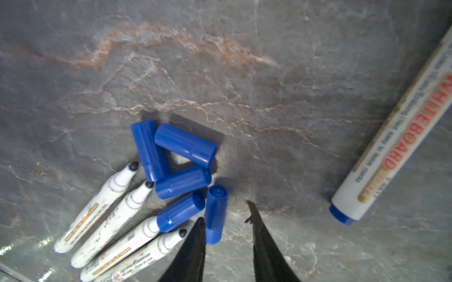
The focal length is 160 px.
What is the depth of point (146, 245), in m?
0.123
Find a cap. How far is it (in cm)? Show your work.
Position in the image: (179, 211)
Edges: (175, 203), (186, 220)
Apparent size = sqrt((186 - 175)^2 + (220 - 203)^2) = 20 px
Physical size: about 1.3 cm
Distance from the camera = focal length * physical size / apparent size = 160 * 1.3 / 20 = 10.4 cm
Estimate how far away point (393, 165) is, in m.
0.071
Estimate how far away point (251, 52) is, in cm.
8.0
